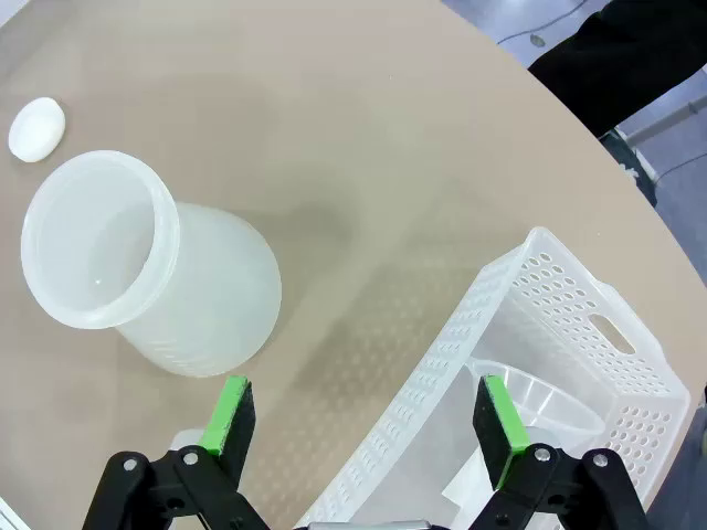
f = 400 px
Which one is closer up, the surface at column 239, row 502 or the surface at column 316, row 230?
Answer:
surface at column 239, row 502
What's the distance to the surface at column 521, row 272 from the camera position? Give it in centimetres. Round it.
Answer:
26
From where this photo was taken, how far away is the surface at column 414, row 161? Give it in centimetres. Round it.
Answer:
29
What depth would a depth sensor at the camera report for the surface at column 162, row 109? Give it in centimetres. Round it.
Answer:
26
What is the direct line distance between the surface at column 414, row 161 and the surface at column 239, row 502? Give it in centimetres. Round it.
Answer:
26
Would you say the surface at column 43, row 219 lies more than 20 cm from where the camera is? (yes/no)
Answer:
no
Find the depth of the surface at column 256, row 405. Give it in centimetres. Round it.
Answer:
25
